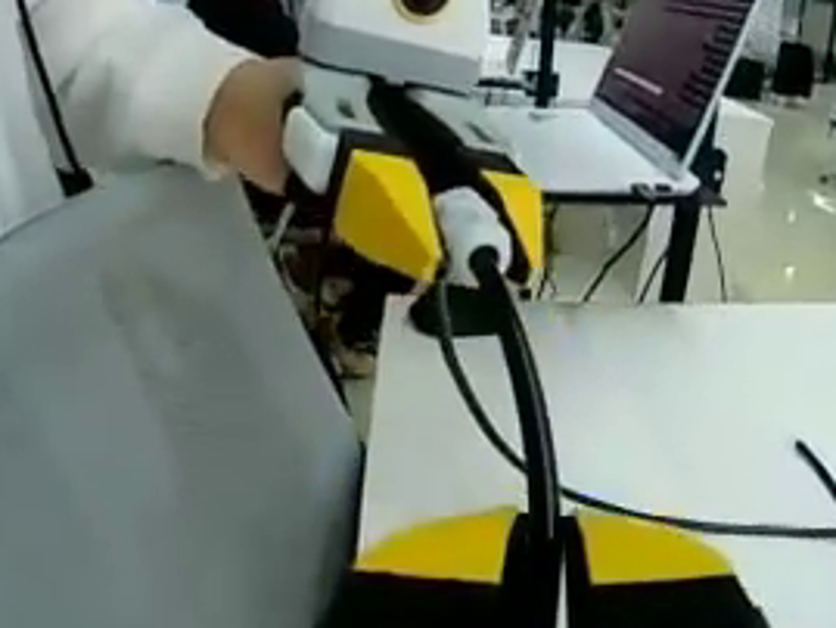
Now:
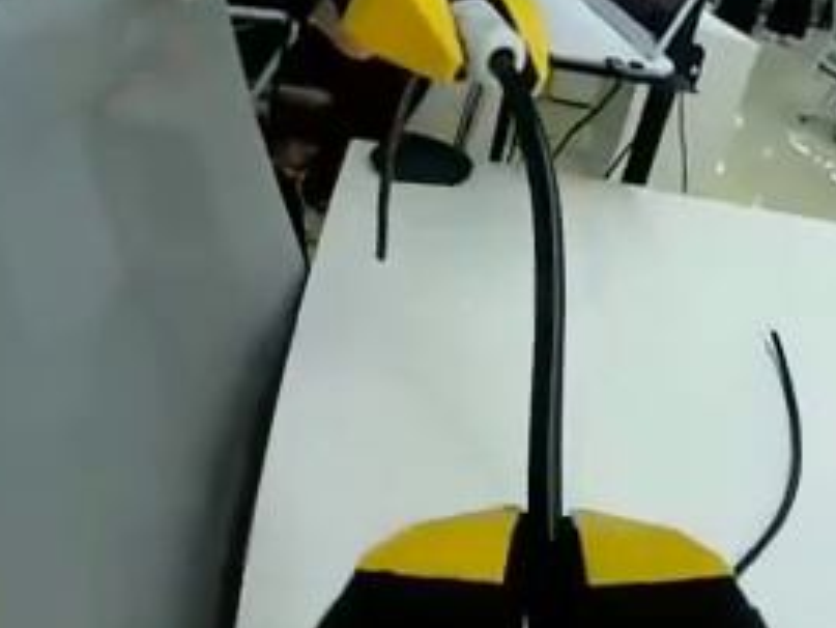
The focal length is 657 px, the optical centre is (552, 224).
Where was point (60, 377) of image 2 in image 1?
[141, 591]
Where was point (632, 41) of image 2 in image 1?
[655, 162]
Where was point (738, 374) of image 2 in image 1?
[802, 482]
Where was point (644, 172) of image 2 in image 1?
[681, 286]
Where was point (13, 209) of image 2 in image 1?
[70, 437]
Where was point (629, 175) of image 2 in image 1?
[666, 292]
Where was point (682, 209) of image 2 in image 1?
[723, 319]
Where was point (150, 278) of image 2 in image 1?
[214, 478]
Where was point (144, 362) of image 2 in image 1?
[219, 560]
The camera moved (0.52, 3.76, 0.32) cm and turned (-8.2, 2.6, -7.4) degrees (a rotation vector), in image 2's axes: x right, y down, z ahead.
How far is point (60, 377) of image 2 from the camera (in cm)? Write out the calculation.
In image 1: (141, 591)
Lens distortion: too large to triangulate
Depth by eye ≈ 21.5 cm
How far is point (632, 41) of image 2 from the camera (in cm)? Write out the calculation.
In image 1: (655, 162)
Lens distortion: small
Corrected for the turn = (655, 162) rotated by (8.2, -2.6, 7.4) degrees = (640, 78)
Disparity in y = 78 - 41 = 37 px
Pixels from centre = 78 - 224 = -146 px
Depth = (focal length × move down - pixels from centre × move ahead) / disparity = (657 × 3.76 - (-146) × 0.32) / 37 = (2470.32 - (-46.72)) / 37 = 2517.04 / 37 = 68.0 cm
